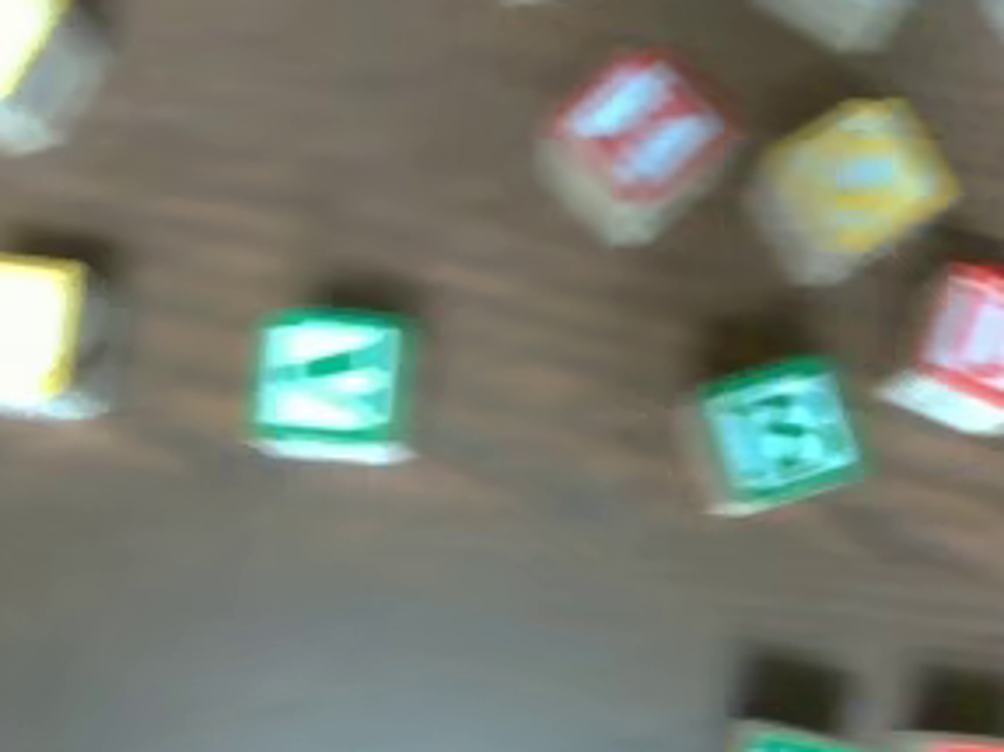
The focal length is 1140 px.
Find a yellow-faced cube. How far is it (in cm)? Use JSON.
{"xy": [1, 316], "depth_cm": 25.4}
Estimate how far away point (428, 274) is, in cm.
29.2
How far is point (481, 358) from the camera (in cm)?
29.2
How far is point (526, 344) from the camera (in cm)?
29.3
